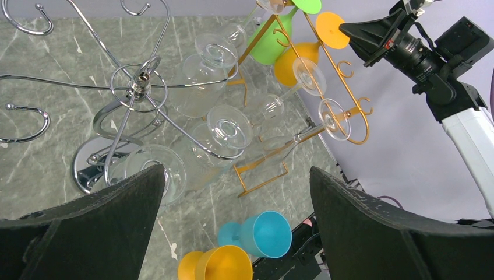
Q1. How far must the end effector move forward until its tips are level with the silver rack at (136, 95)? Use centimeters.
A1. 11.9

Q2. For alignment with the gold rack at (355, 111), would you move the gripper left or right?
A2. right

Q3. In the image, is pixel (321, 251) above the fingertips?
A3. No

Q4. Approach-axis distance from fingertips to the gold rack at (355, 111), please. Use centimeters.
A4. 23.5

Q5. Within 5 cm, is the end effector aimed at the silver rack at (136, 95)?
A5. No

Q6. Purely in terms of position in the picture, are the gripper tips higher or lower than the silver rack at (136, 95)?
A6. Lower

